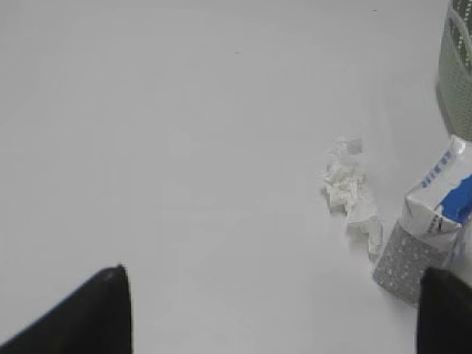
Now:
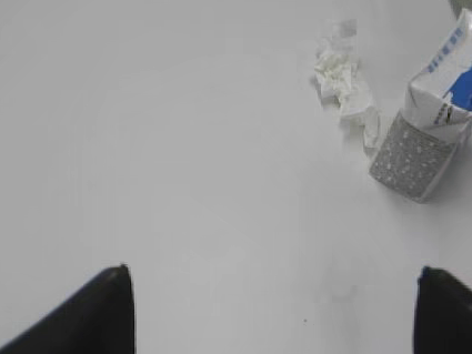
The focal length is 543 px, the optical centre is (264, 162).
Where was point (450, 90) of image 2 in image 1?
[441, 203]
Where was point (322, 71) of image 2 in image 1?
[331, 182]
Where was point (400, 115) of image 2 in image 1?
[398, 224]
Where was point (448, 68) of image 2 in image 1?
[439, 184]
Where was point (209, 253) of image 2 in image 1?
[221, 346]
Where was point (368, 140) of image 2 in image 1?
[371, 247]
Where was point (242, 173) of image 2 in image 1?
[255, 272]
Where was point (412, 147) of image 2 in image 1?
[410, 253]
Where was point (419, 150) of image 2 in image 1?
[416, 257]
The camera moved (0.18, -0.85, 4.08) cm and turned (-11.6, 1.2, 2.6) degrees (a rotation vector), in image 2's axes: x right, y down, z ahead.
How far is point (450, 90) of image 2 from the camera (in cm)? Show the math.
Same point in image 1: (441, 203)
Lens distortion: small
With the camera's turn undone = (441, 203) rotated by (11.6, -1.2, -2.6) degrees = (429, 85)
Disparity in x = 429 − 450 = -21 px
Pixels from centre = 429 − 264 = 165 px
Depth = (focal length × move right − pixels from centre × move ahead) / disparity = (543 × 0.18 − 165 × 4.08) / (-21) = (97.74 − 673.2) / (-21) = -575.46 / (-21) = 27.4 cm
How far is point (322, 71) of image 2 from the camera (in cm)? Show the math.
Same point in image 1: (331, 182)
Lens distortion: small
With the camera's turn undone = (331, 182) rotated by (11.6, -1.2, -2.6) degrees = (319, 68)
Disparity in x = 319 − 322 = -3 px, too small to triangulate
Depth ≈ 38.7 cm
